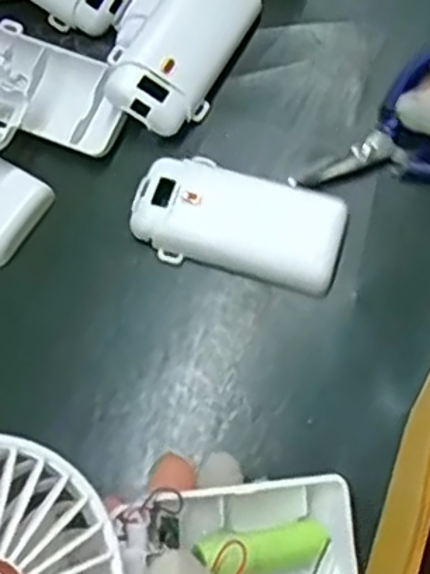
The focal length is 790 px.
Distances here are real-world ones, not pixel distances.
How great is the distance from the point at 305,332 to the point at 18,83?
17.2 cm

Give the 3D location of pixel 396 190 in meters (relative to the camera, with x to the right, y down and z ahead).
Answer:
(0.085, -0.045, 0.361)

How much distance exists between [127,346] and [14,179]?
0.314 feet

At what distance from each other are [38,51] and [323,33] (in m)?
0.144

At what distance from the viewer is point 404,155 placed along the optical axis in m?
0.360

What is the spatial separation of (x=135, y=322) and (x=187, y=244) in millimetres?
41

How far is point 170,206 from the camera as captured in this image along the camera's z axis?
0.351m

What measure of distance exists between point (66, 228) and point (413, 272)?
0.519 ft

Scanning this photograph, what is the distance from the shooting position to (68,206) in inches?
14.40

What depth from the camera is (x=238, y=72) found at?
38.2cm

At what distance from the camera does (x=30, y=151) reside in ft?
1.211

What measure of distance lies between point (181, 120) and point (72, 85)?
5.9 cm

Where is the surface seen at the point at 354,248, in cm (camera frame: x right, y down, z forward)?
(6.2, -1.8, 35.0)

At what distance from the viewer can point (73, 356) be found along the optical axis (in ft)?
1.138

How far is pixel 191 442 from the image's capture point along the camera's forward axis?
1.083 ft

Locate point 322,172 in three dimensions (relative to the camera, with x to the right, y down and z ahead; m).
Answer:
(0.050, -0.053, 0.360)

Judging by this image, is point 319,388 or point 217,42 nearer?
point 319,388

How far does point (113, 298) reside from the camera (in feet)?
1.155

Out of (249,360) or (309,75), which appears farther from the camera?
(309,75)

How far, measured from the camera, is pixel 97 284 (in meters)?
0.354
